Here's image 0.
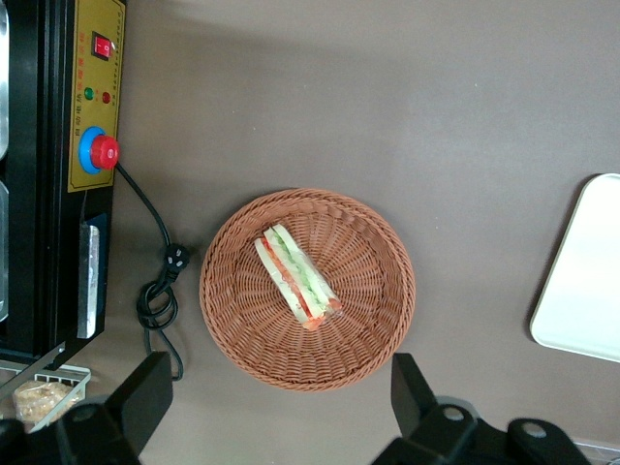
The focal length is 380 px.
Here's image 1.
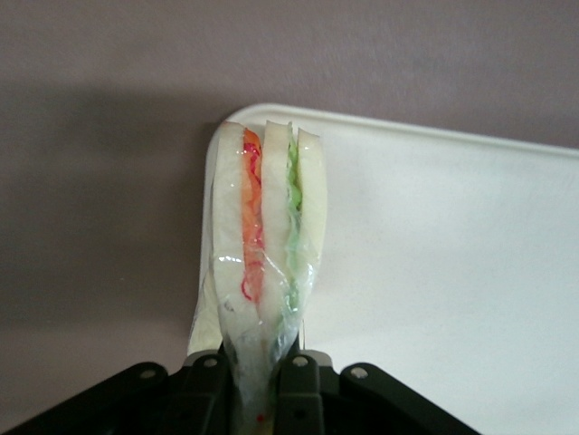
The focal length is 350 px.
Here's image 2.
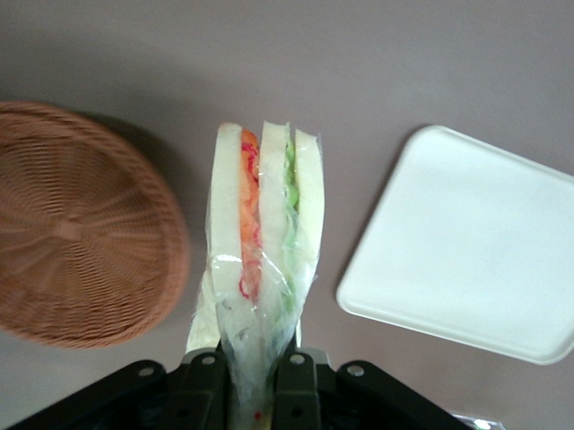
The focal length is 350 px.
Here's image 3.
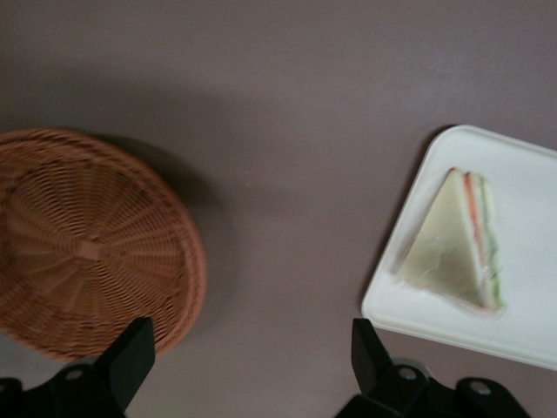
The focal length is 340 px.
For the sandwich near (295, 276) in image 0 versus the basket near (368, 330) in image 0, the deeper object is the basket.
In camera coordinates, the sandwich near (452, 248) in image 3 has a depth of 0.41 m.
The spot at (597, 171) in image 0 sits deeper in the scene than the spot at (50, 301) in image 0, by 0.08 m.
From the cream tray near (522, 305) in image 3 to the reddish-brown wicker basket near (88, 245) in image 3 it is 0.56 m.
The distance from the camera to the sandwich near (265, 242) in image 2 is 0.13 m.
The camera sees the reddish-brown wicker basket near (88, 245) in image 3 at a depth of 0.41 m.
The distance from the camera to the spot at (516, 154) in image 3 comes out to 0.37 m.
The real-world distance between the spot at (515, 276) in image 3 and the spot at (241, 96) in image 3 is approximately 0.40 m.
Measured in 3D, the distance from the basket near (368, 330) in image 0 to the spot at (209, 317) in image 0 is 0.23 m.
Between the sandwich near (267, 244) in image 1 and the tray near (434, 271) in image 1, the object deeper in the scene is the tray.
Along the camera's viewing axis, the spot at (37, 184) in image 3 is 0.38 m out.
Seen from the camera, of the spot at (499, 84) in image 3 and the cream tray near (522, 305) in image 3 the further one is the cream tray near (522, 305) in image 3.
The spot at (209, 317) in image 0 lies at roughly 0.53 m from the camera.
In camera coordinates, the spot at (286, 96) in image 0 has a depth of 0.51 m.
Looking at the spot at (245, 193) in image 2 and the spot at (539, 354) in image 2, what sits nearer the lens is the spot at (245, 193) in image 2.
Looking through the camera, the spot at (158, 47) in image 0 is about 0.50 m away.
